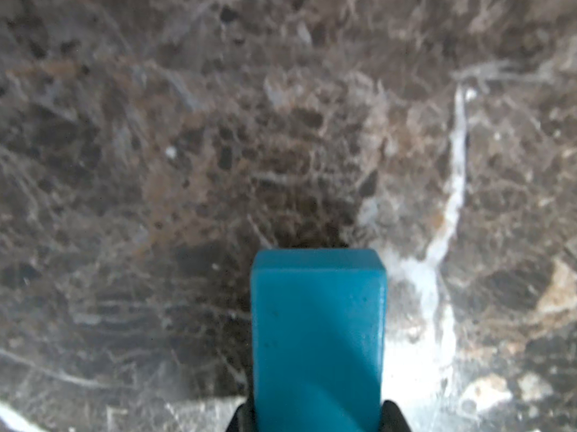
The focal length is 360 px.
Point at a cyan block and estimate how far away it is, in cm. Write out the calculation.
Location: (319, 291)
Endpoints: (254, 397), (380, 397)
Span in pixels = 380 - 254 = 126 px
Real span ~ 2.8 cm
Distance from the camera = focal length * real span / span in pixels = 360 * 2.8 / 126 = 8.0 cm
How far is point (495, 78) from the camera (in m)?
0.09
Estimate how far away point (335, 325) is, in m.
0.08
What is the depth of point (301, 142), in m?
0.09
